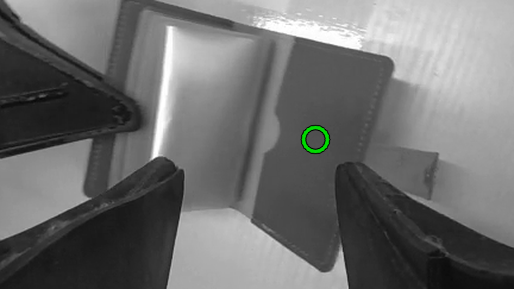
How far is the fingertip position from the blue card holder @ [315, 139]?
8.4cm

